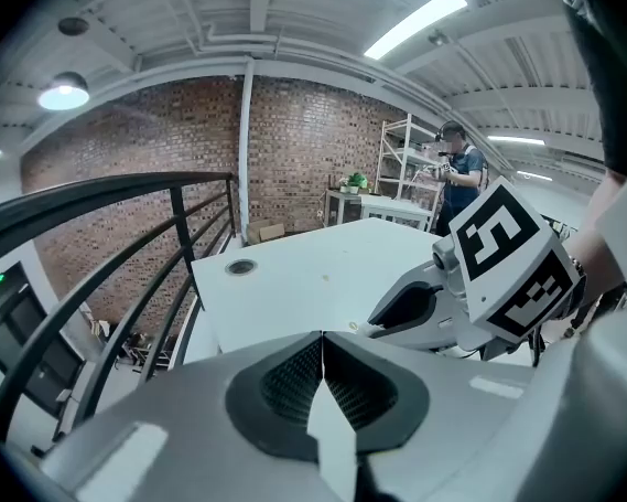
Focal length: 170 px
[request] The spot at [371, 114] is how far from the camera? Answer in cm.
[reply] Roughly 212.6 cm.
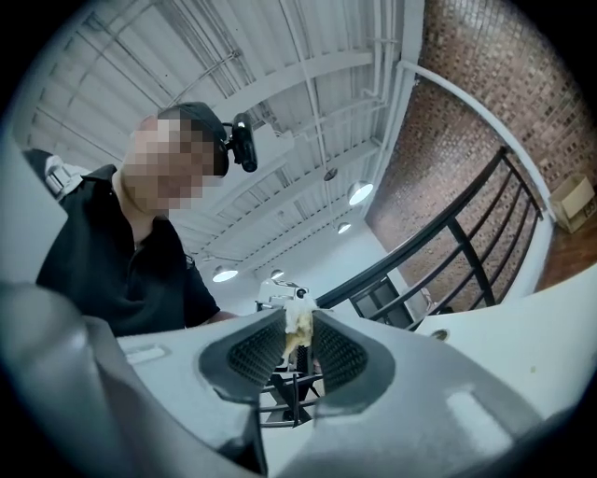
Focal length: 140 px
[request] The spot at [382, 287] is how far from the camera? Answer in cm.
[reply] Roughly 528.6 cm.
